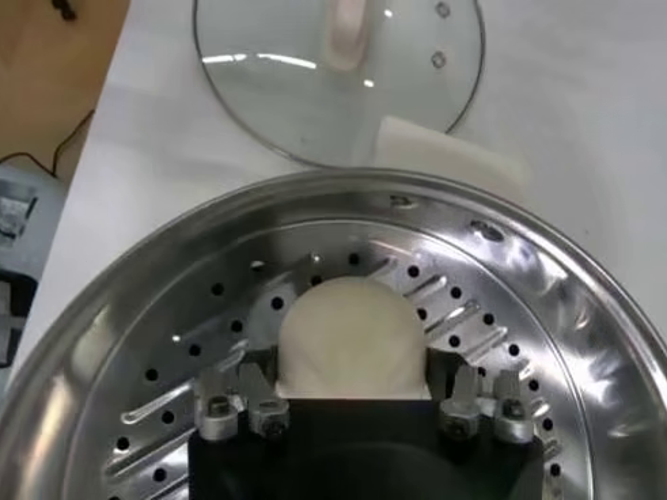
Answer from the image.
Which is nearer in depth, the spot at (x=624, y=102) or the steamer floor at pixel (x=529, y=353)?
the steamer floor at pixel (x=529, y=353)
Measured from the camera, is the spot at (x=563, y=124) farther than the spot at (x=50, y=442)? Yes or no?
yes
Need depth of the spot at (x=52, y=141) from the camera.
111.4 centimeters
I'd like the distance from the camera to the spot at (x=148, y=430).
22.3 centimeters
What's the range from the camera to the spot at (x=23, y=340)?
35.4 centimeters
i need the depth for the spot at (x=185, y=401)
22.8 centimeters
